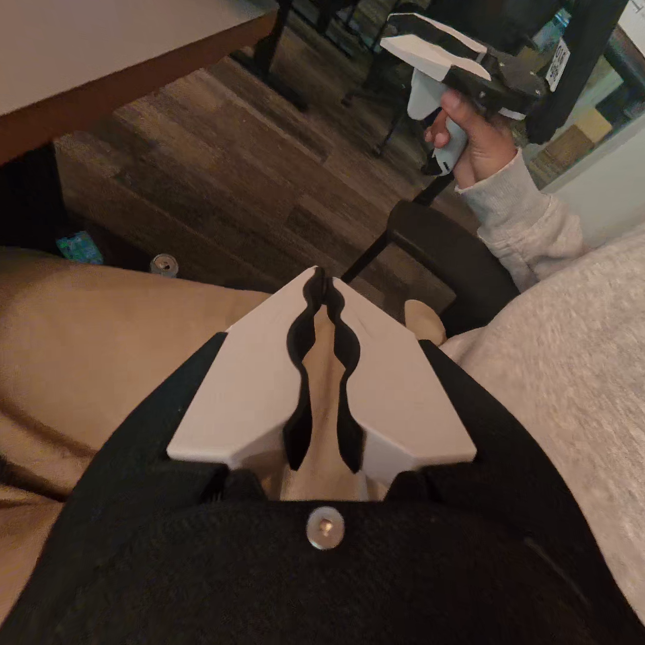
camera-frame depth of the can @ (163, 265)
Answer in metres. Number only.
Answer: 0.826
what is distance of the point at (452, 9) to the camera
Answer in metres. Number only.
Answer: 1.610
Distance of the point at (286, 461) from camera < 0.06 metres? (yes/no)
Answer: No.
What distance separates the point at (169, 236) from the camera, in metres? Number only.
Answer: 0.995
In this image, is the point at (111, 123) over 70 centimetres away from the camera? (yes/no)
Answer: Yes.
